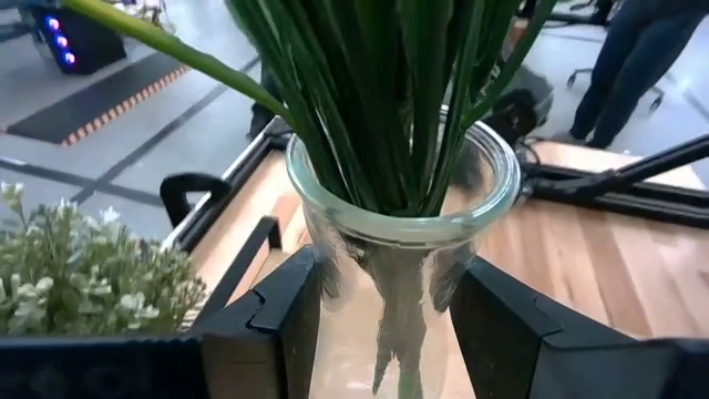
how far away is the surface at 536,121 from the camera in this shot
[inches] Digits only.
19.1
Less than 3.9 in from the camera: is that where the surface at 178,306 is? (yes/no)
no
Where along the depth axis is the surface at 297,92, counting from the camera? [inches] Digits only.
2.7
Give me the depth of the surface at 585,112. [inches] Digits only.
79.1
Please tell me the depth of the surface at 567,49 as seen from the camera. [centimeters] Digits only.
320.3
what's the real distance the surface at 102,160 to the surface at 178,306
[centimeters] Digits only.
209.1
